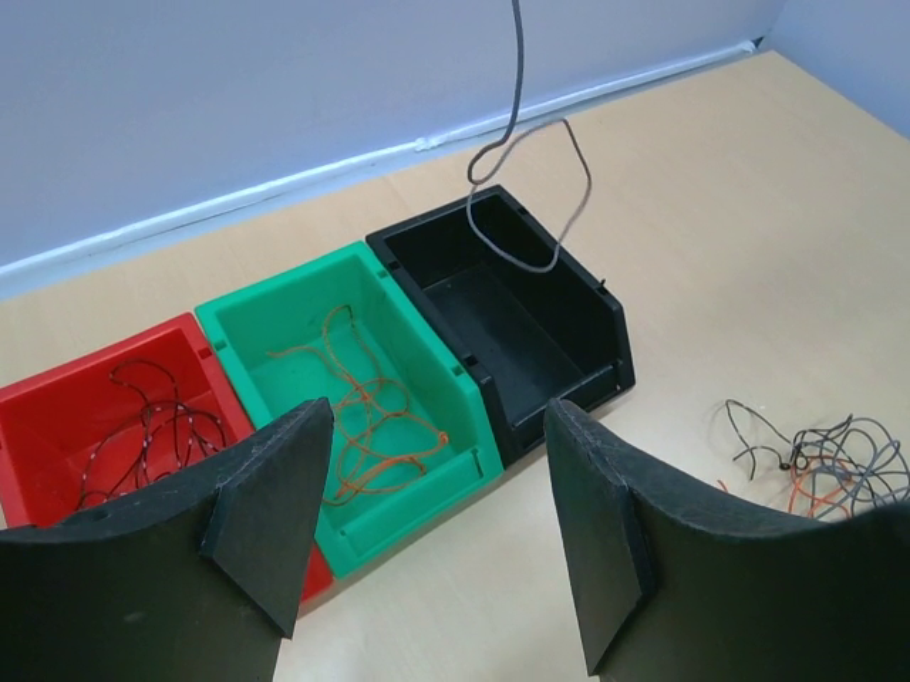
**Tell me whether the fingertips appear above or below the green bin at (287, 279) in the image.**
Below.

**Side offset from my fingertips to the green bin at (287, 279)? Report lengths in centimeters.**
left by 10.5

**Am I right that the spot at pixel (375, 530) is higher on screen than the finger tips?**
No.

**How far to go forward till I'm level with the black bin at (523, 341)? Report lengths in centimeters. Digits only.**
20.2

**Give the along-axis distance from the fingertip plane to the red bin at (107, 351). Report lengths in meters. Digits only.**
0.120

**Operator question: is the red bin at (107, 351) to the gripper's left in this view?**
Yes.

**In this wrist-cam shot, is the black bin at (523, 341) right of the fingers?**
Yes.

